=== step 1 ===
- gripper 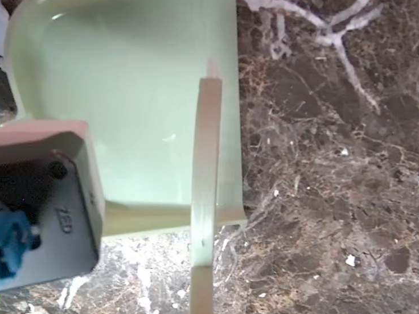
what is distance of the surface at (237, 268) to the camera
About 25.1 centimetres
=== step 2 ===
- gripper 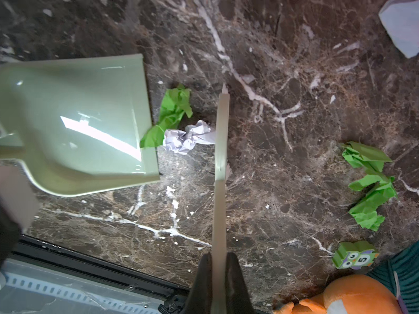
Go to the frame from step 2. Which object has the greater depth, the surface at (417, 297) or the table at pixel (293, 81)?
The surface at (417, 297)
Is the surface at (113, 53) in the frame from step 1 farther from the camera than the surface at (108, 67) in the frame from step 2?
Yes
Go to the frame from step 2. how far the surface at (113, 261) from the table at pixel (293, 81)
About 36.5 centimetres
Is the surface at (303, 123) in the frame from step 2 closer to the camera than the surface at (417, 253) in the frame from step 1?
Yes
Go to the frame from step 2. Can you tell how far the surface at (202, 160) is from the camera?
About 22.5 centimetres
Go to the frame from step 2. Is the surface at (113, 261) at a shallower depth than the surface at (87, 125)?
No
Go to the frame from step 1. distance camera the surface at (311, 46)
About 22.2 centimetres
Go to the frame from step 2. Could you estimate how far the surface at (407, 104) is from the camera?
About 20.5 centimetres
